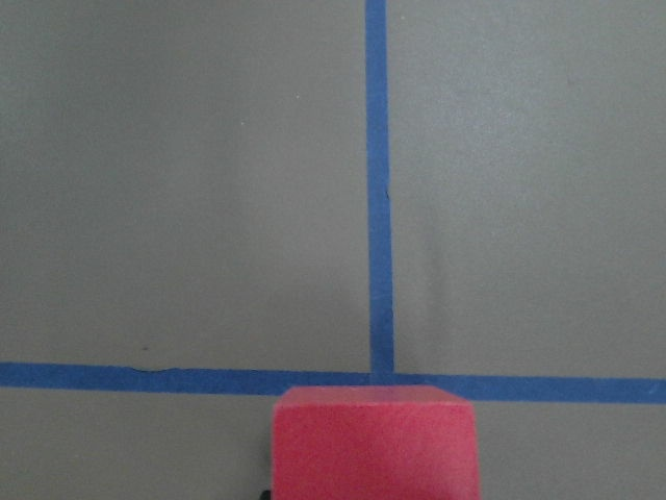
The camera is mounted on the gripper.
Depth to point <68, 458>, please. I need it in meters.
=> 0.194 meters
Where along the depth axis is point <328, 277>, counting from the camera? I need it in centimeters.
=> 20.7 centimeters
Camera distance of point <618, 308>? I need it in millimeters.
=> 202 millimeters
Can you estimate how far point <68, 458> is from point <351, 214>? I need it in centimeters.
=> 15.3 centimeters
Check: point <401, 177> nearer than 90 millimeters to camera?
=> no
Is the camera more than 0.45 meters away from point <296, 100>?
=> no
